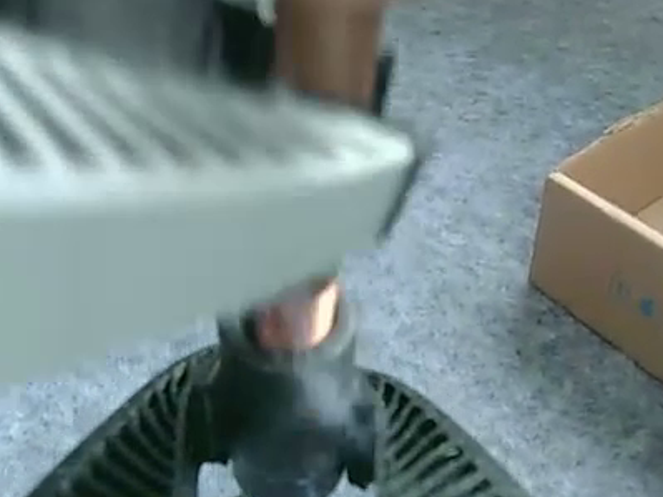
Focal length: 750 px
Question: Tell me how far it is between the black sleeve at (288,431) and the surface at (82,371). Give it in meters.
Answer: About 0.174 metres.

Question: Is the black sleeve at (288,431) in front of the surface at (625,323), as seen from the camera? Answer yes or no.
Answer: Yes.

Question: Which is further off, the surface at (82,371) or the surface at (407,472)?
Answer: The surface at (82,371).

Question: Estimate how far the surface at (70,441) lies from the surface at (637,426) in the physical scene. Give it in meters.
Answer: About 0.176 metres.

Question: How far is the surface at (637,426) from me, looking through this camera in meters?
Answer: About 0.232 metres.

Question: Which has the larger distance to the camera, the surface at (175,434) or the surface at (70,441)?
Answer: The surface at (70,441).

